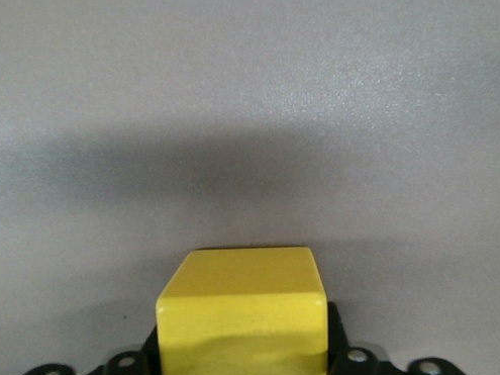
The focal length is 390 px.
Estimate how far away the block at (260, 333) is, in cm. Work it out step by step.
Real size ≈ 5.0 cm
Endpoints: (158, 337), (327, 332)
Size in pixels = √((327 − 158)² + (337 − 332)²) = 169 px
Distance = focal length × real size ÷ size in pixels = 390 × 5.0 ÷ 169 = 11.5 cm
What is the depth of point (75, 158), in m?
0.16
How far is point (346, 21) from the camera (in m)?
0.15
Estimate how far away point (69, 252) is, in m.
0.16
